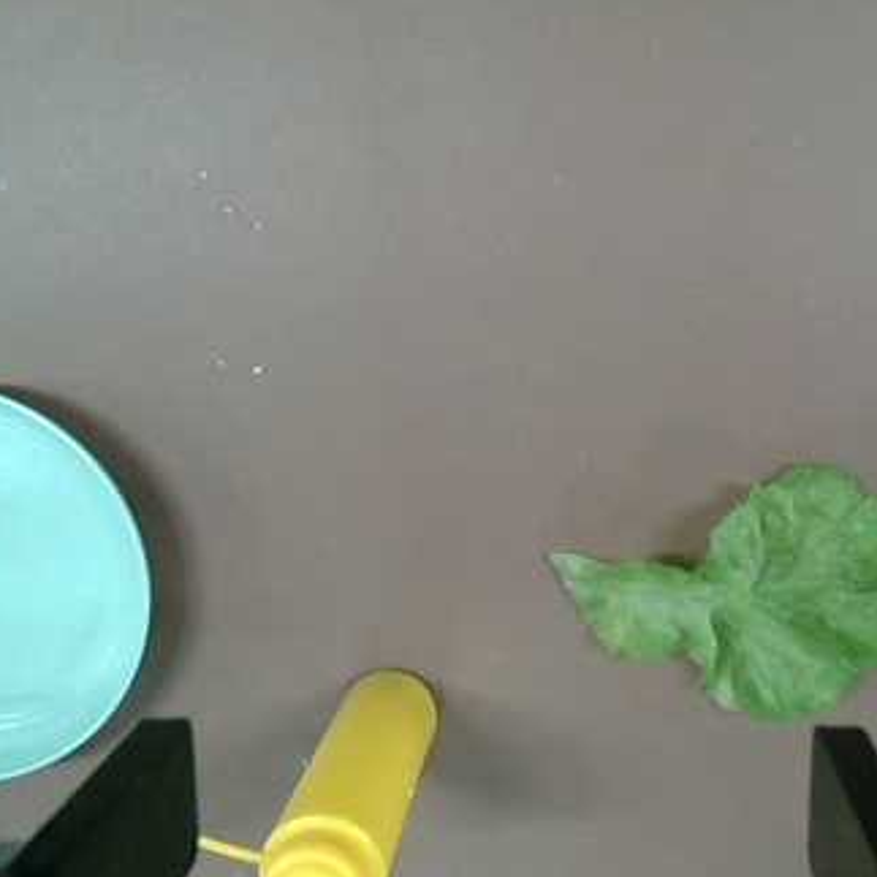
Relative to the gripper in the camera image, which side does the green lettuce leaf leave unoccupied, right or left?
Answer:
Left
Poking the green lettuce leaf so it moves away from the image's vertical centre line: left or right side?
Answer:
Left
